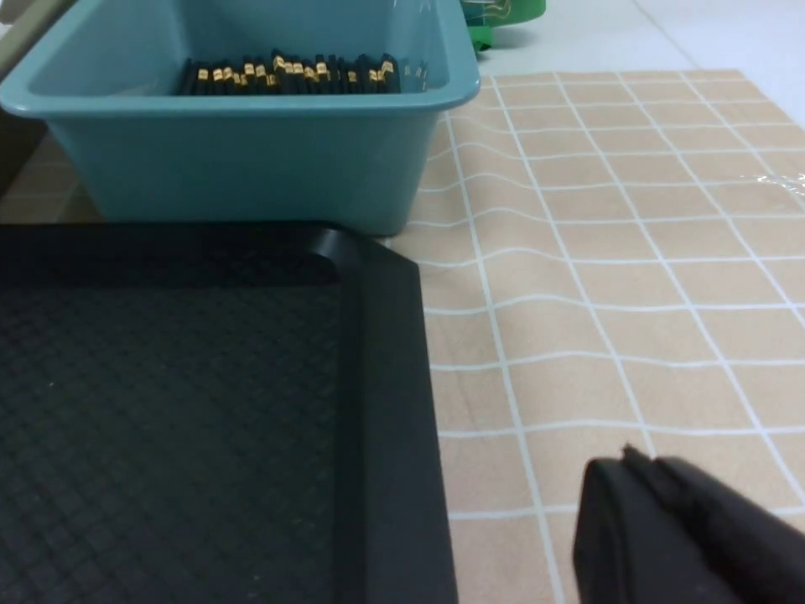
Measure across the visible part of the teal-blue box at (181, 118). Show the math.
Real size ≈ 18.8 cm
Edge pixels: (32, 118), (438, 118)
Size in pixels = 438 - 32 = 406 px
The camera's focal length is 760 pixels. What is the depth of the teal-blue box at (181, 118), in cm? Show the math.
Depth = focal length · real size / size in pixels = 760 · 18.8 / 406 = 35.2 cm
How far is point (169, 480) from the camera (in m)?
0.29
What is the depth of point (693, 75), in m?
0.59
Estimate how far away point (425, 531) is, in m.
0.24
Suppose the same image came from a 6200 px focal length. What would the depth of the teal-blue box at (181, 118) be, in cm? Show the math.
Depth = focal length · real size / size in pixels = 6200 · 18.8 / 406 = 287.1 cm
